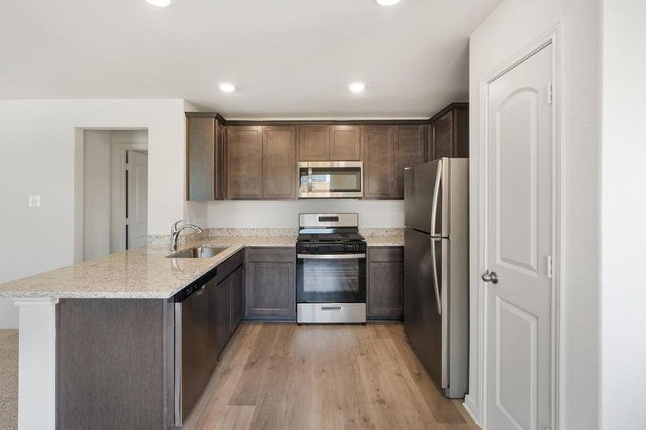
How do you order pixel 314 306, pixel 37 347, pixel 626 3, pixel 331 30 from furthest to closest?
pixel 314 306, pixel 331 30, pixel 37 347, pixel 626 3

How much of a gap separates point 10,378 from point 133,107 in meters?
2.51

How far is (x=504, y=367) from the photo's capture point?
66.6 inches

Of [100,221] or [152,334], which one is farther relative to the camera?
[100,221]

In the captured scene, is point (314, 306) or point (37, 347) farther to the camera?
point (314, 306)

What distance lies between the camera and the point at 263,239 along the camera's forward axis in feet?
12.5

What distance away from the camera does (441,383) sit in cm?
219

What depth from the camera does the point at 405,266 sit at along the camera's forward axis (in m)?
2.94

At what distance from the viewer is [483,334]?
1871mm

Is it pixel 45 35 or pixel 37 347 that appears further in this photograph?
pixel 45 35

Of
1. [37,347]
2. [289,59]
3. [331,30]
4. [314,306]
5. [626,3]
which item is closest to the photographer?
[626,3]

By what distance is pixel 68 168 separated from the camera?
319cm

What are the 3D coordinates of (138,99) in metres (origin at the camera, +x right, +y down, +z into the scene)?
(-1.90, -1.19, 3.14)

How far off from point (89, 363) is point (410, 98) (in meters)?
3.24

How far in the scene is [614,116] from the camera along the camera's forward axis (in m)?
1.09

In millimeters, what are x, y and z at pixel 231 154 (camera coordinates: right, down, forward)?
(-1106, -732, 3703)

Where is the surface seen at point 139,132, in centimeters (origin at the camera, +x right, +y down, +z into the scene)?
(-244, -111, 407)

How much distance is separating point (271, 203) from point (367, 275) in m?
1.53

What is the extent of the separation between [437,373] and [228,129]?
3.20 meters

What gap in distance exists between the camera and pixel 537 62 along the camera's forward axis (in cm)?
140

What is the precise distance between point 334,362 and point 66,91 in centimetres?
353

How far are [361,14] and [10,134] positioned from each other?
375 cm

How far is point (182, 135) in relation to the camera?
10.5 feet
